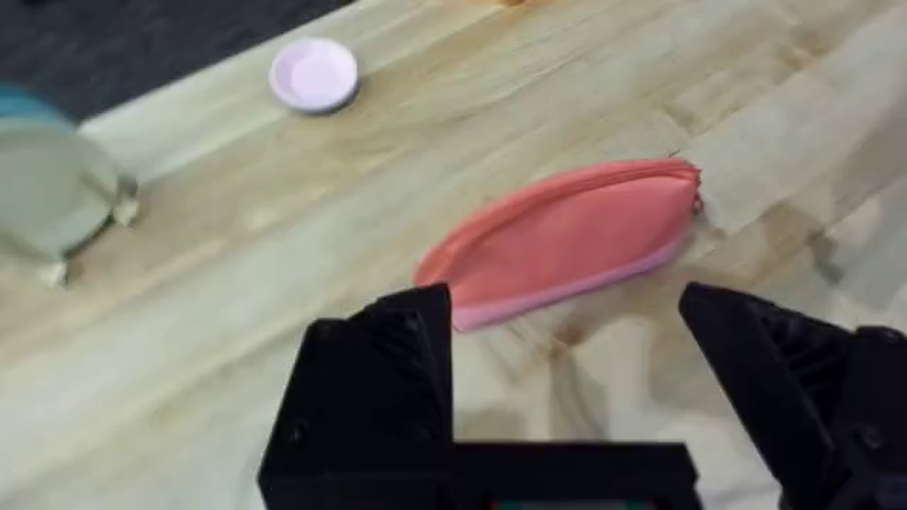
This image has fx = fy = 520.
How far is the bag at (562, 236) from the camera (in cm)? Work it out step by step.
True size ≈ 22.4 cm
Edge pixels: (419, 284), (696, 192)
Size in pixels = sqrt((696 - 419)^2 + (284 - 192)^2) = 292 px
Distance from the camera = focal length * true size / size in pixels = 520 * 22.4 / 292 = 39.9 cm
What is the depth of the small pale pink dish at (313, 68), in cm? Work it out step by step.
True size ≈ 8.0 cm
Edge pixels: (269, 76), (357, 76)
Size in pixels = 357 - 269 = 88 px
Distance from the camera = focal length * true size / size in pixels = 520 * 8.0 / 88 = 47.3 cm
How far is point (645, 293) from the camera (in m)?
0.435
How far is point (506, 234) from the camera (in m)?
0.351
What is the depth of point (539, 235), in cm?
36.0
